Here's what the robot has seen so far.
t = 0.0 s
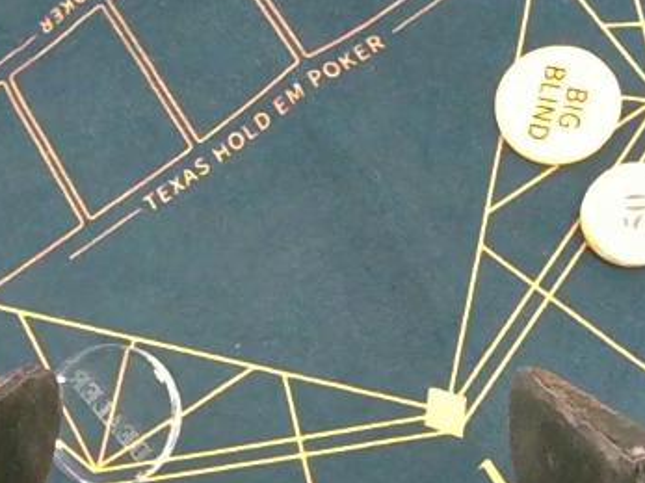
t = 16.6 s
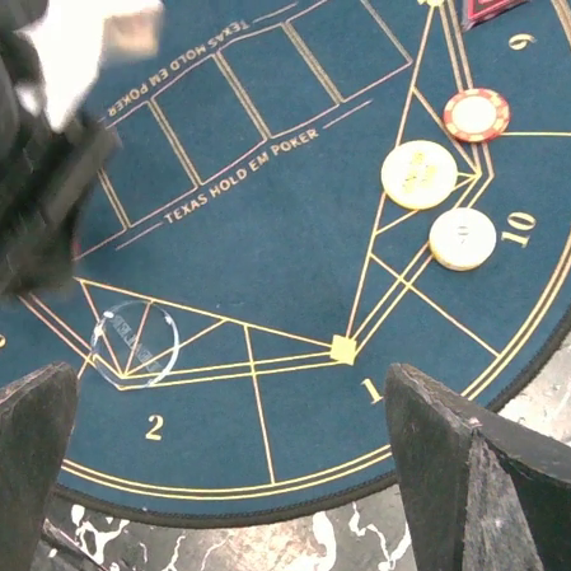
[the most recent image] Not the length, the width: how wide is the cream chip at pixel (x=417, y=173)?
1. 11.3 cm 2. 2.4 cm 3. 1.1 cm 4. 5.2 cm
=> 4
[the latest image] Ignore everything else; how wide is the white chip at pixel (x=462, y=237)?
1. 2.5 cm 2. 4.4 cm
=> 2
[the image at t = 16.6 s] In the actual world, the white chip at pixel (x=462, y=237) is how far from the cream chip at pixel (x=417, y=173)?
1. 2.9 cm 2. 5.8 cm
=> 2
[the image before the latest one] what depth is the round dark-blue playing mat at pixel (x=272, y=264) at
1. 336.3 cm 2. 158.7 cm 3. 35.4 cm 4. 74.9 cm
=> 3
